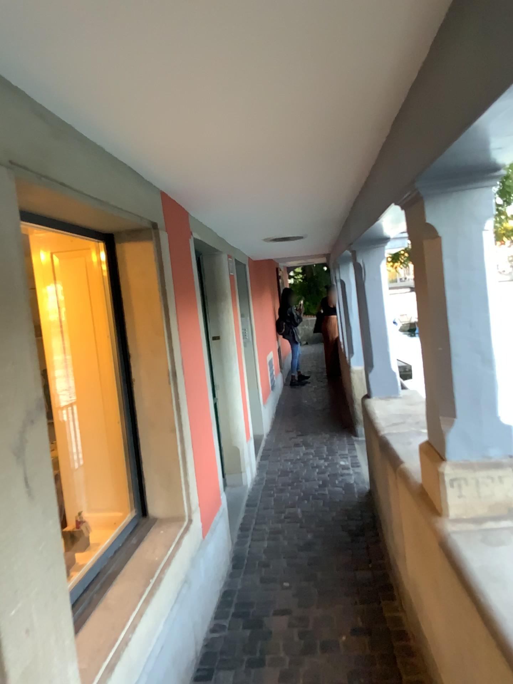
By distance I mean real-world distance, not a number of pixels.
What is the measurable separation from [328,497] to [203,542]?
1.64m

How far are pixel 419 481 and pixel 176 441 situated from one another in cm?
114

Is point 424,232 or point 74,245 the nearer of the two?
point 424,232

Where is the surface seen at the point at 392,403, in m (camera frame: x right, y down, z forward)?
(0.90, 0.45, 3.68)

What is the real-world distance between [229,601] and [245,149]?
217cm

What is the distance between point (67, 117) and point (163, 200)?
1.09m

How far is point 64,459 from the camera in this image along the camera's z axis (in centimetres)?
282

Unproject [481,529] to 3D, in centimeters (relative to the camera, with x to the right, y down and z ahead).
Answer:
(70, 61, 177)

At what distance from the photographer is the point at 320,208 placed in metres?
3.56

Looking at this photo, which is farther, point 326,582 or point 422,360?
point 326,582

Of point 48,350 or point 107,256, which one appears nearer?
point 107,256

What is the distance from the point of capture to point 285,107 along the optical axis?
1.76 m

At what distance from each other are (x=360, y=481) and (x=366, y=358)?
100cm

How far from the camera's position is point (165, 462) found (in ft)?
8.78

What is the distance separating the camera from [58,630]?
4.41 feet

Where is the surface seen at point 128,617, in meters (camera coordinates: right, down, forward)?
(-0.42, 0.92, 1.85)

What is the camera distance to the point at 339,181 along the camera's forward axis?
9.43 feet

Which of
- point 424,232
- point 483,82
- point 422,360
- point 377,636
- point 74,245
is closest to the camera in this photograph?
point 483,82

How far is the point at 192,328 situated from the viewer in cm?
305

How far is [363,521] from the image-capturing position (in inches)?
147

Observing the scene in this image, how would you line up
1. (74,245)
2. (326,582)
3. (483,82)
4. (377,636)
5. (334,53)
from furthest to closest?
(326,582) → (74,245) → (377,636) → (334,53) → (483,82)

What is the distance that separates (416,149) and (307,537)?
104 inches

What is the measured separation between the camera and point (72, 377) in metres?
2.78
